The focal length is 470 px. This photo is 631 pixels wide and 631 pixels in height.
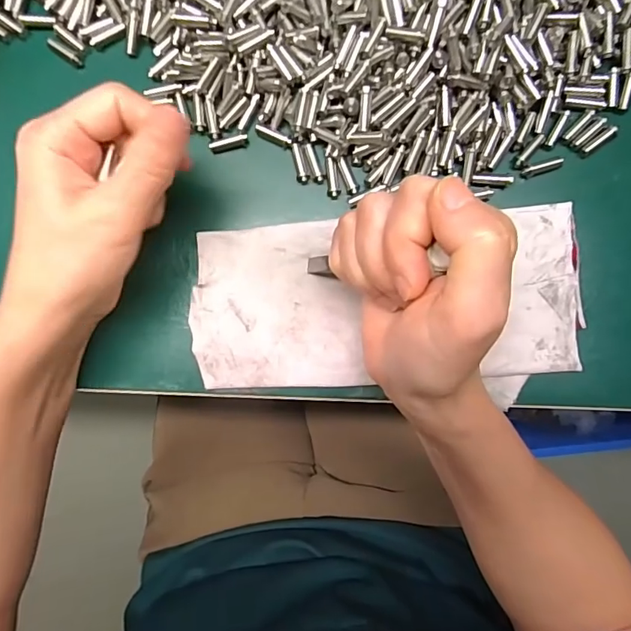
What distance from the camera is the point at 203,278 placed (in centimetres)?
25.3

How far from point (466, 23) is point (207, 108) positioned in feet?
0.451

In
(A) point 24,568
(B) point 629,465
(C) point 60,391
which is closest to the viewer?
(C) point 60,391

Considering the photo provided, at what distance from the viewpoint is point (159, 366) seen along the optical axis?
0.256 meters

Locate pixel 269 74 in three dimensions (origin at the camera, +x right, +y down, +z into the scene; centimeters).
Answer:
(-2.4, -12.5, 24.4)

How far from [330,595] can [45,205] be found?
0.262 m

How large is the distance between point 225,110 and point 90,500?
0.418m

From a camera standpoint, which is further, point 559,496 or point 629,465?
point 629,465

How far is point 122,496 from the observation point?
1.622 ft

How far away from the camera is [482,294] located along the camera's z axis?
0.486 ft

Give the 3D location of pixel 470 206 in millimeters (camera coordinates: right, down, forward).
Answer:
(49, -34, 148)

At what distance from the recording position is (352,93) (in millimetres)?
235

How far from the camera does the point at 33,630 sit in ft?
1.405

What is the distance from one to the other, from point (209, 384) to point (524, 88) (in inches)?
8.80

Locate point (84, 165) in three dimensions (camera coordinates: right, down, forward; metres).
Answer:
(-0.096, -0.062, 0.196)

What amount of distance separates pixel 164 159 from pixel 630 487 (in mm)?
1354

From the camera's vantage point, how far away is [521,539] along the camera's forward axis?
0.767ft

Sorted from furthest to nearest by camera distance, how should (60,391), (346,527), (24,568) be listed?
(346,527) → (24,568) → (60,391)

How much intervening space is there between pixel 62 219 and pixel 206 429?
0.291 metres

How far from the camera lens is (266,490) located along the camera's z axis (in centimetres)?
41.5

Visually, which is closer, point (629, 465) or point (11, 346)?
point (11, 346)

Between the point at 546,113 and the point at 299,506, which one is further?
the point at 299,506

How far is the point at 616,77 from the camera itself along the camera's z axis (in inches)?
9.76
